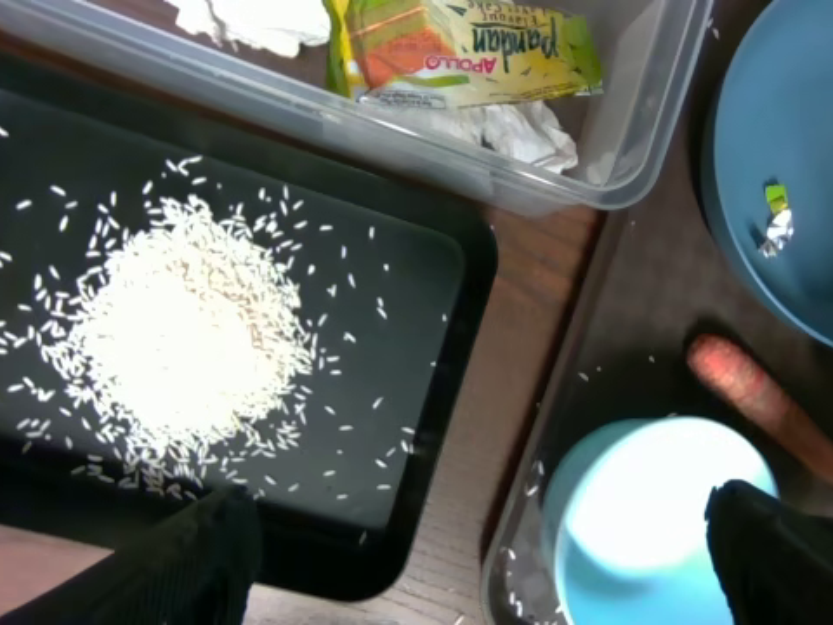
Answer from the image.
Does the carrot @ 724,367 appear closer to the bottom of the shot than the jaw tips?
No.
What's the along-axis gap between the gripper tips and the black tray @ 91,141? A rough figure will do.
About 21 centimeters along the axis.
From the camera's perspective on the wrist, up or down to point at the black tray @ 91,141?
I'd say up.
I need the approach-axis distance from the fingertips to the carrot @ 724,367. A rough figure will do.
18 centimeters more.
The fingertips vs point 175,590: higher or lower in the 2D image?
The fingertips are higher in the 2D image.
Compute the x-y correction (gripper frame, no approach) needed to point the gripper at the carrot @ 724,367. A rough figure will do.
Shift 13 centimeters to the right and 8 centimeters down.
